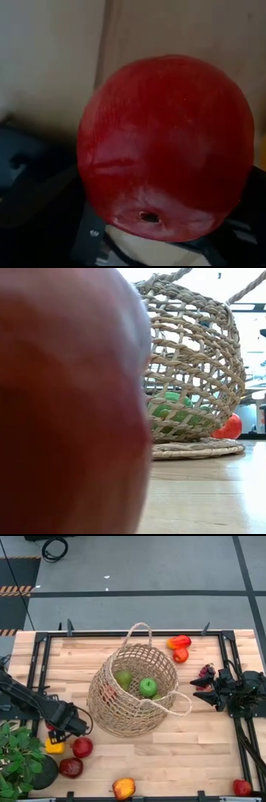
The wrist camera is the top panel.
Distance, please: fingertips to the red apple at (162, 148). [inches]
1.4 inches
